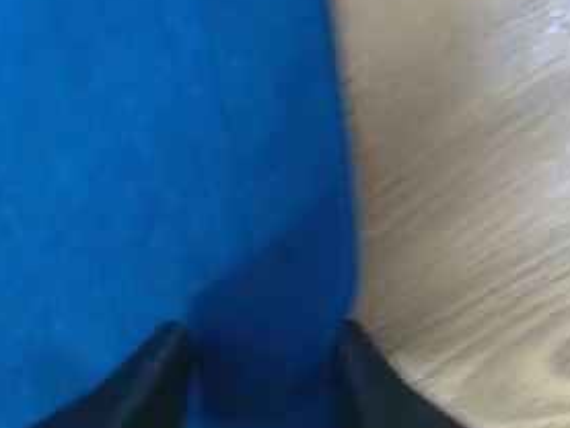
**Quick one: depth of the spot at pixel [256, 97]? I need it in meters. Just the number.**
0.134

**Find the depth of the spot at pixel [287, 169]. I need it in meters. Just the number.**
0.138

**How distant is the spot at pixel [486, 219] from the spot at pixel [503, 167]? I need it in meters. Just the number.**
0.010

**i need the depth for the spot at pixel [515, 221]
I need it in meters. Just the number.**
0.136

